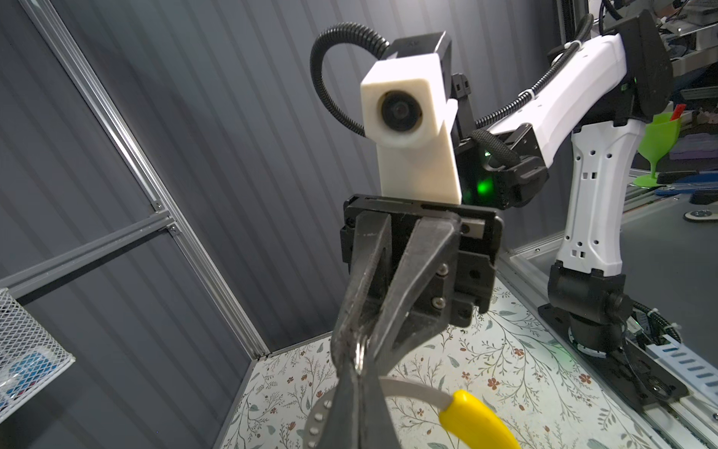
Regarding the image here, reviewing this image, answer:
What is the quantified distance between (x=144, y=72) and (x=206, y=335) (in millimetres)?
600

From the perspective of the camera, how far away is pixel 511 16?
54.9cm

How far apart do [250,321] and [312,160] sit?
50.5cm

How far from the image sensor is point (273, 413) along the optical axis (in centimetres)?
56.6

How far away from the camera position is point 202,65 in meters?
0.57

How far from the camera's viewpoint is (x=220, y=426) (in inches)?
24.10

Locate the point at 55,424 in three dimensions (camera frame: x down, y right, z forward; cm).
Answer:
(26.9, -43.7, 36.2)

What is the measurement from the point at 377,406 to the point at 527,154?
0.26 meters

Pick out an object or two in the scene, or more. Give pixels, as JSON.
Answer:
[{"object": "keyring", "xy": [410, 389]}]

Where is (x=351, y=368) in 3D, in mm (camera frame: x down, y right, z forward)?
(45, -3, 85)

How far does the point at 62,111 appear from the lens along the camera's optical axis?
51.5 cm

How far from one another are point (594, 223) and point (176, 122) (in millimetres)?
832

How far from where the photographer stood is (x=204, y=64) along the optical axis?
56.8 centimetres

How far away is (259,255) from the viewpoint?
0.72 m

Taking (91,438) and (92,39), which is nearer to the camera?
(91,438)

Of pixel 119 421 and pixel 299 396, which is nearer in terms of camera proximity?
pixel 119 421

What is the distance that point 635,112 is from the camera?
32.0 centimetres

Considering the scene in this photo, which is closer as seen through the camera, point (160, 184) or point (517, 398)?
point (517, 398)
